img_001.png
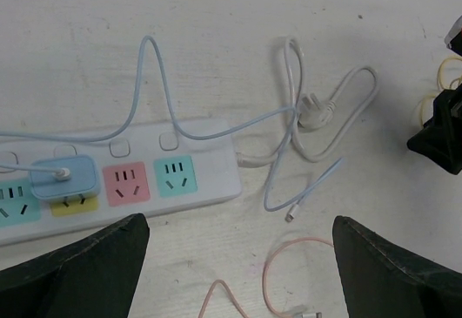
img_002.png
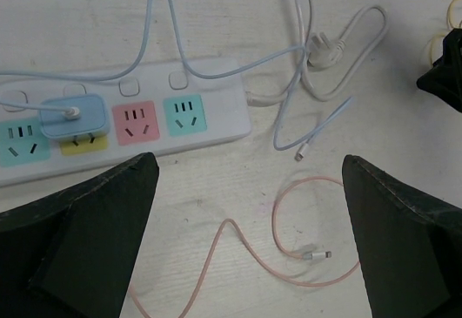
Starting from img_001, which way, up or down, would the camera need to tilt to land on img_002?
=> down
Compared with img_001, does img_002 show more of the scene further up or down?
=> down
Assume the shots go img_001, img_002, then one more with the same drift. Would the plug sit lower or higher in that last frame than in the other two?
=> higher
